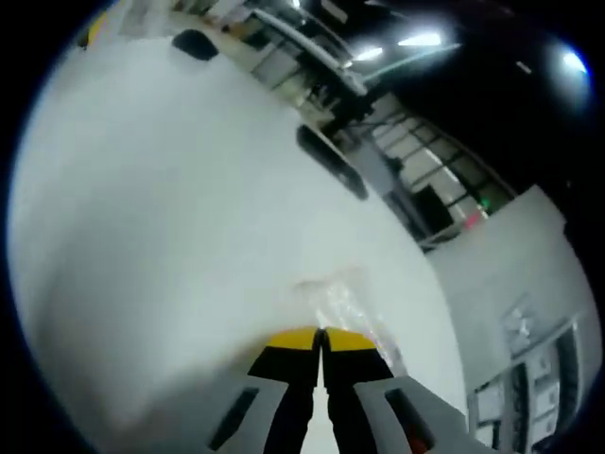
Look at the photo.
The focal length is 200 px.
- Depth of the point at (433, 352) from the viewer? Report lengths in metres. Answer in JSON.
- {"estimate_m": 0.302}
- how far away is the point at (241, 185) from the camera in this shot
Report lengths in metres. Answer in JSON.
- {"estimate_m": 0.139}
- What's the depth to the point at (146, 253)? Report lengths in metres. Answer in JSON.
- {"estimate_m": 0.067}
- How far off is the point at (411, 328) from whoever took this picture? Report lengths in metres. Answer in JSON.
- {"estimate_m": 0.261}
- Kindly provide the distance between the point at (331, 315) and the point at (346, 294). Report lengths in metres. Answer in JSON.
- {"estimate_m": 0.034}
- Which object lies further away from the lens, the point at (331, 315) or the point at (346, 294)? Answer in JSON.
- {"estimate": "point at (346, 294)"}
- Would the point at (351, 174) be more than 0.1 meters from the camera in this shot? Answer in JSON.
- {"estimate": true}
